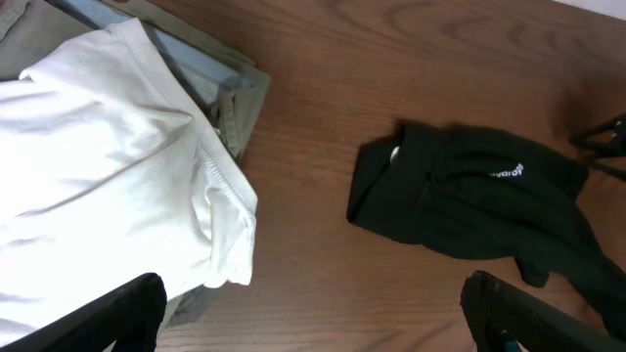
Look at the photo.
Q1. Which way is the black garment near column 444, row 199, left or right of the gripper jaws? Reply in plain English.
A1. Right, judging by the image.

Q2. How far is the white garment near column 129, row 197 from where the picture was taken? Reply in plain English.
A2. I'd say 22.4 cm.

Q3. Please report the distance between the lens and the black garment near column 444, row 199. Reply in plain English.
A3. Roughly 43.8 cm from the viewpoint.

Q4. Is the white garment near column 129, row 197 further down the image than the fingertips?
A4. No.

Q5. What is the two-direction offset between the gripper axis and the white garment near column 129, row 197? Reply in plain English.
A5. It's 13.1 cm to the left and 3.9 cm down in the gripper's frame.

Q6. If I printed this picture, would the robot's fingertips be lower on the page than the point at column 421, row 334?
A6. No.

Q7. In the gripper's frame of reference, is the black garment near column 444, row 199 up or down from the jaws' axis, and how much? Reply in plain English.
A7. The TCP, moving up or down in gripper coordinates to center on the black garment near column 444, row 199, needs to go 15.0 cm down.

